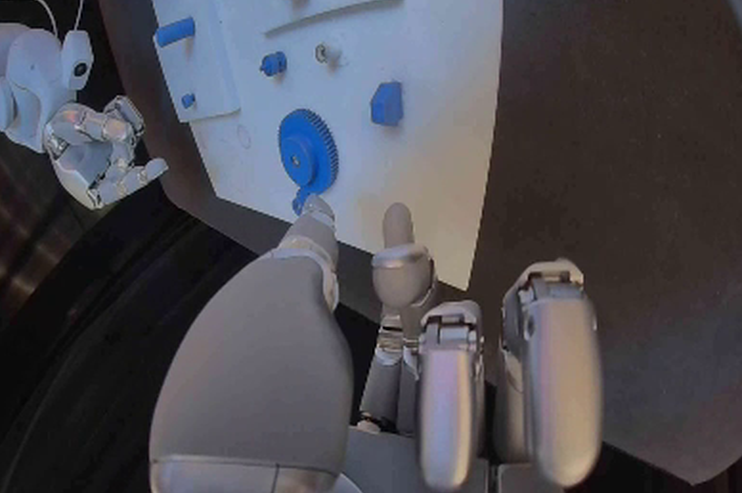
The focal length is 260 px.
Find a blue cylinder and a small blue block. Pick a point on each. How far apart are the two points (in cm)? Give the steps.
Blue cylinder: at (182, 29), depth ≈ 17.3 cm
Small blue block: at (389, 98), depth ≈ 13.7 cm
Offset in the image plane ≈ 21.3 cm
Depth offset = 17.3 - 13.7 = 3.6 cm
Distance = √(offset in the image plane² + depth offset²) = √(21.3² + 3.6²) = 21.6 cm
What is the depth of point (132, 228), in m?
1.008
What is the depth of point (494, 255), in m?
0.173
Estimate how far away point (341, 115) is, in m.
0.182
